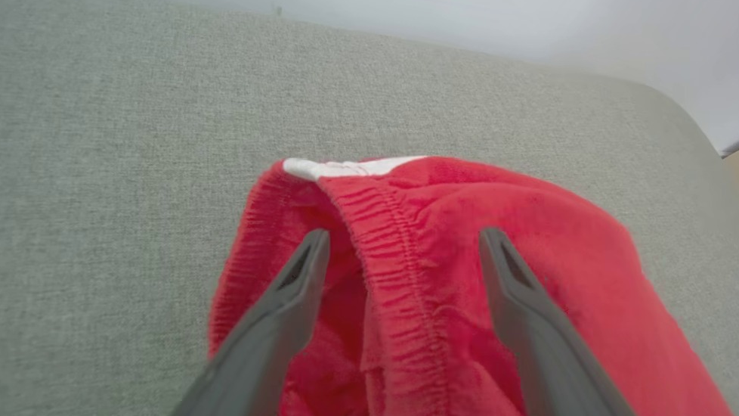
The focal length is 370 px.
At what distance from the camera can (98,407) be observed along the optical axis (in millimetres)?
121

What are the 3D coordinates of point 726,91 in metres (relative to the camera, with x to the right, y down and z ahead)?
(0.758, -0.250, 0.702)

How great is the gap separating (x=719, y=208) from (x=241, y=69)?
0.47m

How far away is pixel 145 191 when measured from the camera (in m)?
0.16

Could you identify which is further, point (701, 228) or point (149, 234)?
point (701, 228)

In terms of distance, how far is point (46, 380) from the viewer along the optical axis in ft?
0.39

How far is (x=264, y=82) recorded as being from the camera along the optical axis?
0.22 meters

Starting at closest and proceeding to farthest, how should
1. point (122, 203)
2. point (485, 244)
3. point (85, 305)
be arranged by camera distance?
point (485, 244) → point (85, 305) → point (122, 203)

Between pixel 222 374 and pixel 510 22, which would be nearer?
pixel 222 374

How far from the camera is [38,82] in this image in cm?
17.5

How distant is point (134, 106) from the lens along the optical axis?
0.602ft

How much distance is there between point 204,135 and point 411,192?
0.12 metres

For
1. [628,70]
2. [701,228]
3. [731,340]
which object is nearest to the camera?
[731,340]

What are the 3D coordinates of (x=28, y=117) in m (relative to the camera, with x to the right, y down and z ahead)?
(-0.146, -0.039, 0.164)

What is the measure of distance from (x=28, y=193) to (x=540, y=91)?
35.5cm

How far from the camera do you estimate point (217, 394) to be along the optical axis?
0.205 feet

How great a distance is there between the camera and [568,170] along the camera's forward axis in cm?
27.3

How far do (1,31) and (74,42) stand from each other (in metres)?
0.03

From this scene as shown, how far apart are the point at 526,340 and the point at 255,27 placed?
0.25 meters

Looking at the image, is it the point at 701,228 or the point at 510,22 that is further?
the point at 510,22

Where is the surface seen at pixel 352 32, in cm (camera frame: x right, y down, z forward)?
(-1.2, -13.1, 28.2)

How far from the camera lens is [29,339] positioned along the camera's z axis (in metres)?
0.12

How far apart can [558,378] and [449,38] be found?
1.591 ft
